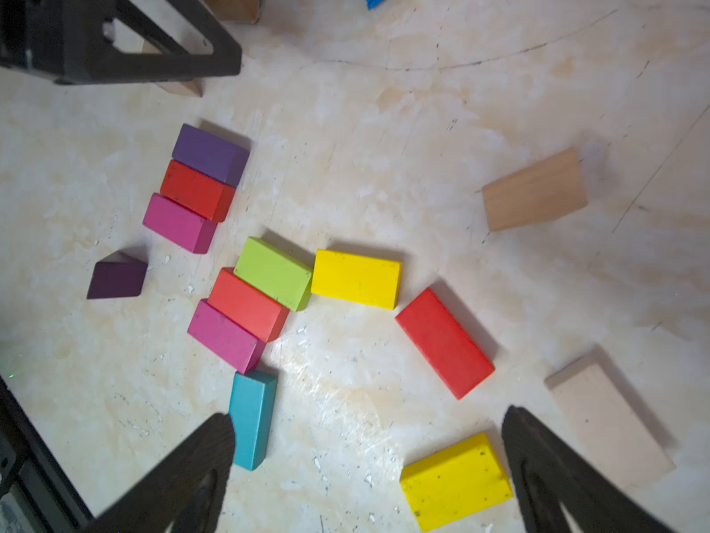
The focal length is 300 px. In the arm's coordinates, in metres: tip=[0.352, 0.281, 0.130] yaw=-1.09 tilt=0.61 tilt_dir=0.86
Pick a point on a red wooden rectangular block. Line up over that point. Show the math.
Red wooden rectangular block: pixel (445, 344)
Where the gripper would land: (410, 352)
Error right in the picture ≈ 0.024 m
Error up in the picture ≈ 0.009 m
Picture right, in the arm's axes = (cos(yaw), sin(yaw)) = (cos(-1.09), sin(-1.09)) = (0.462, -0.887)
Picture up, in the arm's axes = (-sin(yaw), cos(yaw)) = (0.887, 0.462)
Move = error right × picture right + error up × picture up = 0.024 × (0.462, -0.887) + 0.009 × (0.887, 0.462) = (0.019, -0.017) m
Target = tip + move = (0.352, 0.281) + (0.019, -0.017) = (0.371, 0.264) m
Length of the move = √(0.019² + (-0.017)²) = 0.025 m
Lined up before moving (within 0.02 m)? 0.025 ≥ 0.02, so no
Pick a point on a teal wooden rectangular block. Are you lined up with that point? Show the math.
Teal wooden rectangular block: pixel (251, 418)
Where the gripper would land: (410, 352)
Error right in the picture ≈ -0.116 m
Error up in the picture ≈ -0.049 m
Picture right, in the arm's axes = (cos(yaw), sin(yaw)) = (cos(-1.09), sin(-1.09)) = (0.462, -0.887)
Picture up, in the arm's axes = (-sin(yaw), cos(yaw)) = (0.887, 0.462)
Move = error right × picture right + error up × picture up = -0.116 × (0.462, -0.887) + (-0.049) × (0.887, 0.462) = (-0.097, 0.080) m
Target = tip + move = (0.352, 0.281) + (-0.097, 0.080) = (0.255, 0.361) m
Length of the move = √((-0.097)² + 0.080²) = 0.126 m
Lined up (within 0.02 m)? 0.126 ≥ 0.02, so no
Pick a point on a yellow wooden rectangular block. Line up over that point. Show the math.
Yellow wooden rectangular block: pixel (457, 480)
Where the gripper would land: (410, 352)
Error right in the picture ≈ 0.029 m
Error up in the picture ≈ -0.067 m
Picture right, in the arm's axes = (cos(yaw), sin(yaw)) = (cos(-1.09), sin(-1.09)) = (0.462, -0.887)
Picture up, in the arm's axes = (-sin(yaw), cos(yaw)) = (0.887, 0.462)
Move = error right × picture right + error up × picture up = 0.029 × (0.462, -0.887) + (-0.067) × (0.887, 0.462) = (-0.046, -0.057) m
Target = tip + move = (0.352, 0.281) + (-0.046, -0.057) = (0.306, 0.224) m
Length of the move = √((-0.046)² + (-0.057)²) = 0.073 m
Lined up before moving (within 0.02 m)? 0.073 ≥ 0.02, so no
